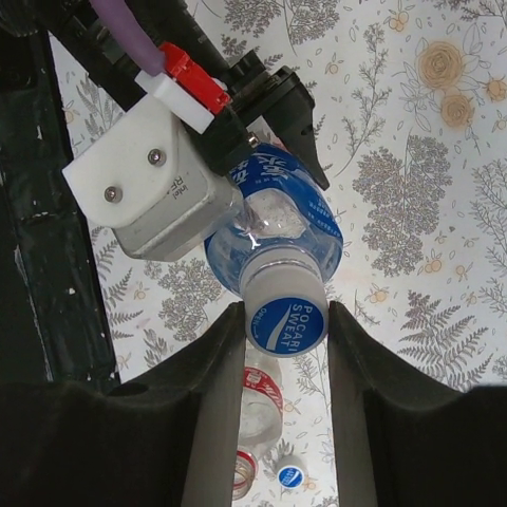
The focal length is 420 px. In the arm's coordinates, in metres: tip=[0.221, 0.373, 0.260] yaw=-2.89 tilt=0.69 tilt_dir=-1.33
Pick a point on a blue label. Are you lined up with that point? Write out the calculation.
Blue label: at (287, 324)
Where the gripper would land if it went straight down: (288, 311)
Error right in the image ≈ 0.001 m
Error up in the image ≈ 0.000 m
Image right, in the arm's axes = (cos(yaw), sin(yaw)) = (cos(-2.89), sin(-2.89)) = (-0.969, -0.249)
Image up, in the arm's axes = (-sin(yaw), cos(yaw)) = (0.249, -0.969)
Move = error right × image right + error up × image up = 0.001 × (-0.969, -0.249) + 0.000 × (0.249, -0.969) = (-0.001, 0.000) m
New position = tip + move = (0.221, 0.373) + (-0.001, 0.000) = (0.220, 0.373) m
Length of the move = √((-0.001)² + 0.000²) = 0.001 m
Lined up (within 0.02 m)? 0.001 < 0.02, so yes
